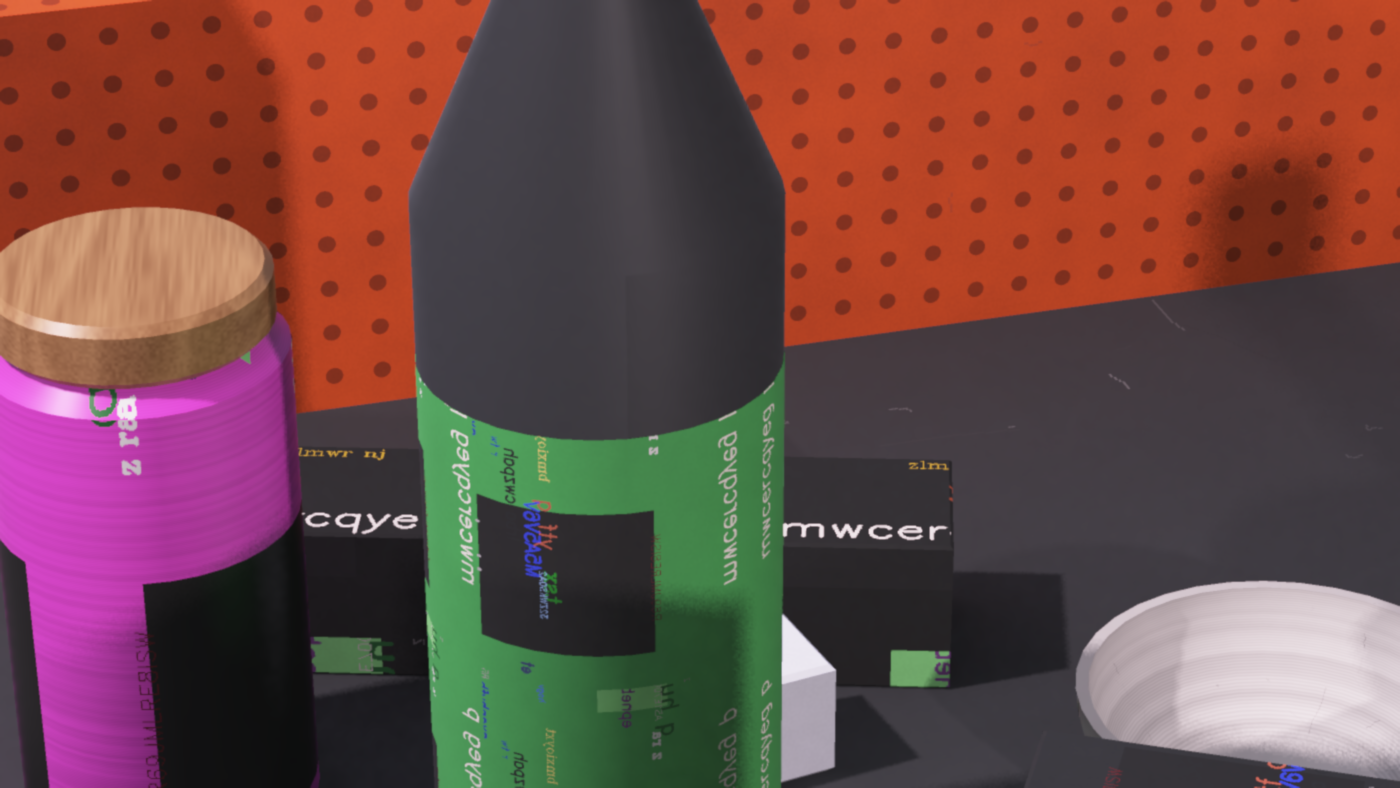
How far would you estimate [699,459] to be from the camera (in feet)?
2.357

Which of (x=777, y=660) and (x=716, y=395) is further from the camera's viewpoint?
(x=777, y=660)

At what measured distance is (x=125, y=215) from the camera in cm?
81.6

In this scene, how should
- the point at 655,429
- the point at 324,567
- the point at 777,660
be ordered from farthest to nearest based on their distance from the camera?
the point at 324,567 > the point at 777,660 > the point at 655,429

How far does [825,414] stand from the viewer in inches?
40.68

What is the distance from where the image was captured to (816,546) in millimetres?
888

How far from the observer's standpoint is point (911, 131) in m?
1.049

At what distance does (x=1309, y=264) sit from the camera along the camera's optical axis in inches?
43.71

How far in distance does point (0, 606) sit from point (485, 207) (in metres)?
0.296

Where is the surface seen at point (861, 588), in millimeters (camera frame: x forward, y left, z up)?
(893, -40, -48)

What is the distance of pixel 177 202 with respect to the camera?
39.15 inches

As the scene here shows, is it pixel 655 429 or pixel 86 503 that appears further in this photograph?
pixel 86 503

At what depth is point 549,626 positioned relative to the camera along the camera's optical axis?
0.731 metres

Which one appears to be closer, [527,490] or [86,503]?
[527,490]

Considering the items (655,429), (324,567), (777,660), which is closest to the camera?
(655,429)

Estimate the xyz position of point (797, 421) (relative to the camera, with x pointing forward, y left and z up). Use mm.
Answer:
(1030, -28, -8)

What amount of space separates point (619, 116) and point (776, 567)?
4.52 inches

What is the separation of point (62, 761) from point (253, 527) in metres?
0.074

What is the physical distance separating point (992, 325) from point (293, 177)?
220mm

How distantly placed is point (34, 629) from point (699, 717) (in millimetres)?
161

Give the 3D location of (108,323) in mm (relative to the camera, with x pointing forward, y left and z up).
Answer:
(768, 126, 15)

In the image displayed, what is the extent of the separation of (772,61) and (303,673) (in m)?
0.273

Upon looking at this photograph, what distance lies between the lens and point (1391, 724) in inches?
34.25
